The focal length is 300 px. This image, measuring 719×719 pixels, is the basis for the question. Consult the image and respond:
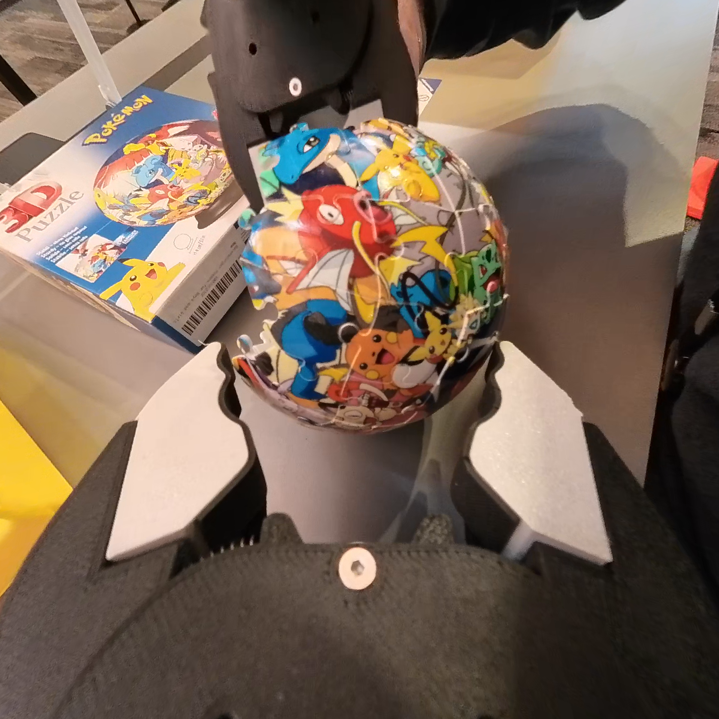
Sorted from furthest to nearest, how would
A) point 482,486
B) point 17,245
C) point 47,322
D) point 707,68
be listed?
point 707,68, point 47,322, point 17,245, point 482,486

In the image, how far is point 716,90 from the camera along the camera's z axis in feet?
4.402

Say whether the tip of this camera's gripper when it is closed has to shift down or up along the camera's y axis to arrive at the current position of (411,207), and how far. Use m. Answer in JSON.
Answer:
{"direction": "up", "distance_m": 0.034}

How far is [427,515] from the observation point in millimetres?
161

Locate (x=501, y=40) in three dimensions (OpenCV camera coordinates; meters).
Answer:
(0.091, -0.205, 0.193)

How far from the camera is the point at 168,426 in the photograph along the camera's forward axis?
0.262ft

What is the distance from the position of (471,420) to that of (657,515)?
0.393 ft

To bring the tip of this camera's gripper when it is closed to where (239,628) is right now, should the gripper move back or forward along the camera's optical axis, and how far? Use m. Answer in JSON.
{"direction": "back", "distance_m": 0.100}

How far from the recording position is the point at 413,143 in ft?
0.308

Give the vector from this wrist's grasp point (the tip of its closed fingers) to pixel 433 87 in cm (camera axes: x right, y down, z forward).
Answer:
(8.1, -28.6, 18.6)

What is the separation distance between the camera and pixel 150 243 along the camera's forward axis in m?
0.199

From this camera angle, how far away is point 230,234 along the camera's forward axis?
20.2 centimetres

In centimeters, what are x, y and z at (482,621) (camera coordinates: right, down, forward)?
(1.8, 3.8, 4.3)

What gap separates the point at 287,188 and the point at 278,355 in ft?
0.166

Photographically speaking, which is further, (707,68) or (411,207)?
(707,68)

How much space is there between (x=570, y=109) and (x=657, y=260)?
0.617 feet

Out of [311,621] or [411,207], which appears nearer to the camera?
[311,621]

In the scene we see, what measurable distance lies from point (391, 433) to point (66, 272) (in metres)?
0.231

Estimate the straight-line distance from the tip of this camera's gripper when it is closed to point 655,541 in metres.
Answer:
0.112

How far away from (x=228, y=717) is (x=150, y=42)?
73.2cm

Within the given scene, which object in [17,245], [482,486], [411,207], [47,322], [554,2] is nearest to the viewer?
[482,486]

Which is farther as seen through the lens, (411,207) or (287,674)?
(411,207)

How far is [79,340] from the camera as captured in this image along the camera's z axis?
9.19 inches

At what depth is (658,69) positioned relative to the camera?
0.988 feet

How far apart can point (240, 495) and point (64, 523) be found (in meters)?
0.032

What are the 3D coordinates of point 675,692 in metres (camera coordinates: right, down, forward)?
(0.042, 0.045, 0.040)

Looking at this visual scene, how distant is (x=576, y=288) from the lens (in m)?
0.209
